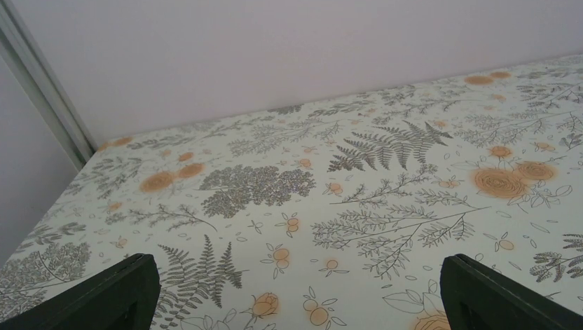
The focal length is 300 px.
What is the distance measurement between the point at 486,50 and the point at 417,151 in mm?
289

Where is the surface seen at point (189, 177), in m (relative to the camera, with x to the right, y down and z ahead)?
(-0.121, 0.015, 0.362)

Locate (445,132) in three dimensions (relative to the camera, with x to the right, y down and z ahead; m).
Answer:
(0.187, -0.040, 0.366)

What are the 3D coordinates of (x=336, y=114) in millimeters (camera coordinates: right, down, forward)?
(66, -74, 445)

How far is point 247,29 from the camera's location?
0.428 metres

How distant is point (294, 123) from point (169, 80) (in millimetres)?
199

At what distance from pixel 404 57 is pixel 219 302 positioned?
44.1cm

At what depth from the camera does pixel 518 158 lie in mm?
305

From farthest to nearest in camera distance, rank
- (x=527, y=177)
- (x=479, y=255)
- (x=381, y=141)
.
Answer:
(x=381, y=141), (x=527, y=177), (x=479, y=255)

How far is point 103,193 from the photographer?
360 millimetres

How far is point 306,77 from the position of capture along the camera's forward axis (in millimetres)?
478

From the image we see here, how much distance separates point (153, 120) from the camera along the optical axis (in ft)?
1.580

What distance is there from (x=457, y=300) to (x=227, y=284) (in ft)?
0.601

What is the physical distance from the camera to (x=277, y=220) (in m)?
0.282

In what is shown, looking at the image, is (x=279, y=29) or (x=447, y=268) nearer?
(x=447, y=268)

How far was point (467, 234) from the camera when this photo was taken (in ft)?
0.783

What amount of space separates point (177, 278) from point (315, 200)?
0.139 m

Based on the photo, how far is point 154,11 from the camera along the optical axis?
40.0 cm

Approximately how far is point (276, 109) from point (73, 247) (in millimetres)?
319

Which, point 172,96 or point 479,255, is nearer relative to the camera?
point 479,255

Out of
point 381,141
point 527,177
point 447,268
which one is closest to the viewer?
point 447,268

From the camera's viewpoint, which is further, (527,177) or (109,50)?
(109,50)

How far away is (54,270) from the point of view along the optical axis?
27.0cm
